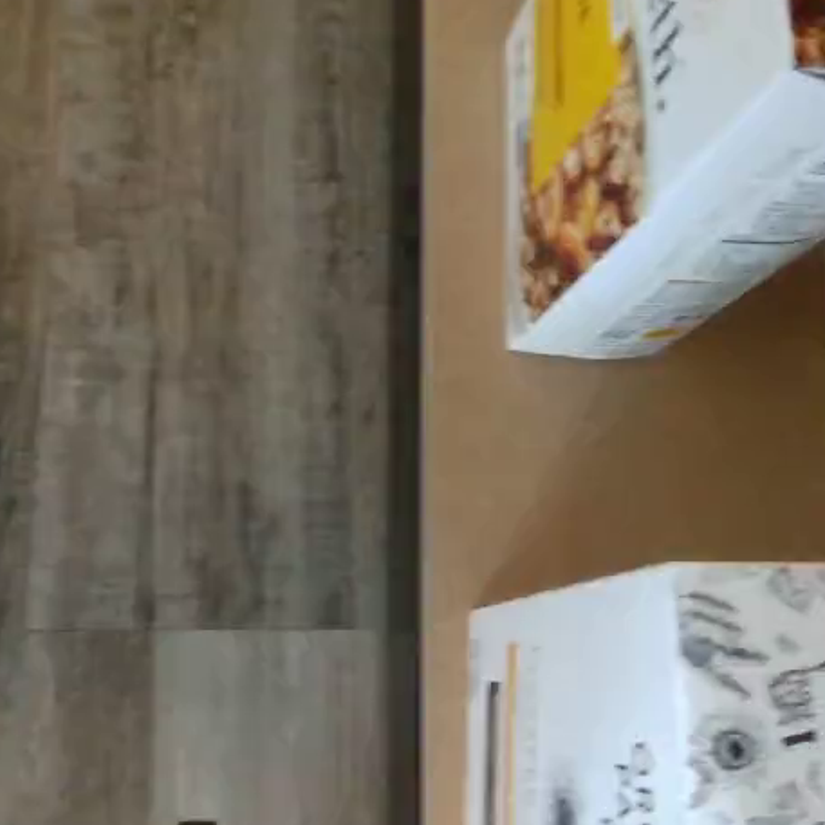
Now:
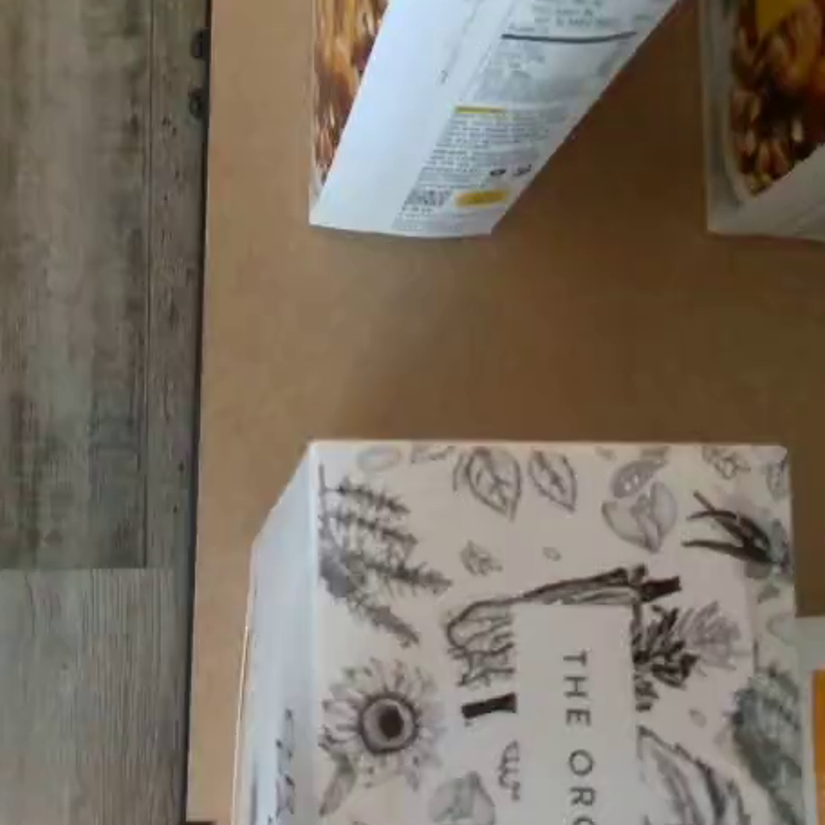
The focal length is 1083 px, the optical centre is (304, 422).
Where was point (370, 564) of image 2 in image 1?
[716, 646]
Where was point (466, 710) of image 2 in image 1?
[785, 741]
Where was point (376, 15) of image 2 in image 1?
[622, 225]
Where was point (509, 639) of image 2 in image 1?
[809, 695]
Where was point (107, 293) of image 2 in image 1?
[315, 398]
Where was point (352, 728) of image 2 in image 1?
[711, 753]
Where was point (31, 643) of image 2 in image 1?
[262, 693]
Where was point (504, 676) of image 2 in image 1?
[807, 718]
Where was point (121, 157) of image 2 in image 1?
[324, 284]
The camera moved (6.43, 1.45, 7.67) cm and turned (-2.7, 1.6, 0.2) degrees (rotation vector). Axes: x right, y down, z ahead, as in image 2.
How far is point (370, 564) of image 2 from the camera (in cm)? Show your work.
Match in image 1: (716, 646)
Lens distortion: small
Without the rotation = (716, 646) rotated by (2.7, -1.6, -0.2) degrees = (679, 590)
Parallax in x = 679 - 370 = 309 px
Pixels from centre = 679 - 304 = 375 px
Depth = (focal length * move right - pixels from centre * move ahead) / parallax = (1083 * 6.43 - 375 * 7.67) / 309 = (6963.69 - 2876.25) / 309 = 4087.44 / 309 = 13.2 cm
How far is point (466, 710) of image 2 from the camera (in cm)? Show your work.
Match in image 1: (785, 741)
Lens distortion: small
Without the rotation = (785, 741) rotated by (2.7, -1.6, -0.2) degrees = (744, 681)
Parallax in x = 744 - 466 = 278 px
Pixels from centre = 744 - 304 = 440 px
Depth = (focal length * move right - pixels from centre * move ahead) / parallax = (1083 * 6.43 - 440 * 7.67) / 278 = (6963.69 - 3374.8) / 278 = 3588.89 / 278 = 12.9 cm
